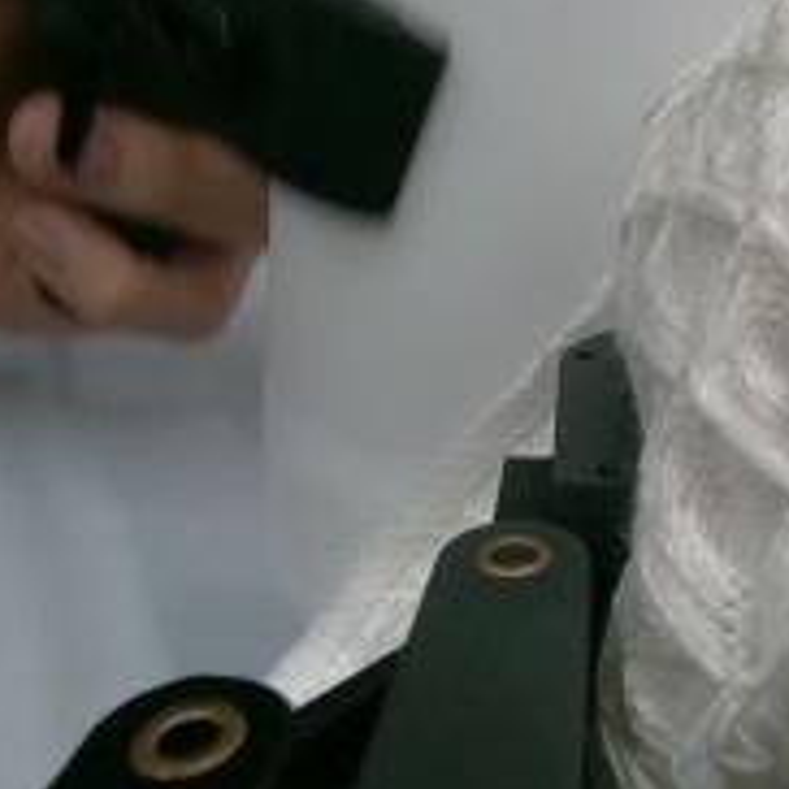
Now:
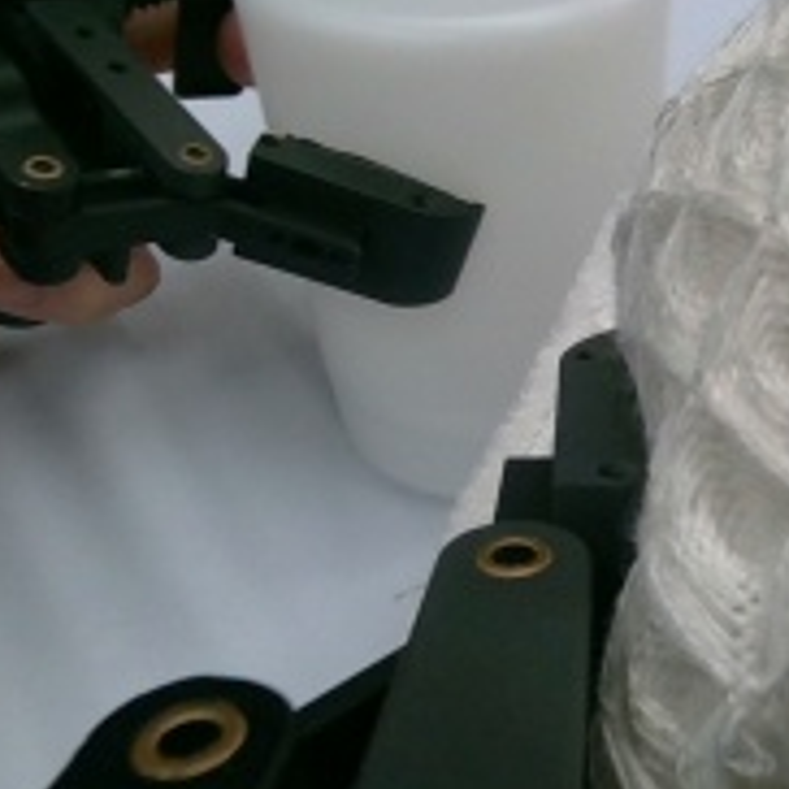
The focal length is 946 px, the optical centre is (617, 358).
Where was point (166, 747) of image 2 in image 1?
on the gripper
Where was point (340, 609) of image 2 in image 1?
hidden
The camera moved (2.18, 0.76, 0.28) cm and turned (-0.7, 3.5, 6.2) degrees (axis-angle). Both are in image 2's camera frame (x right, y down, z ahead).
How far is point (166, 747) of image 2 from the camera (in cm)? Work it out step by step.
In image 1: it moves with the camera, so can't triangulate
Depth ≈ 5.7 cm
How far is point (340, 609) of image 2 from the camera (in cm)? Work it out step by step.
In image 1: hidden, so can't triangulate
Depth ≈ 21.2 cm
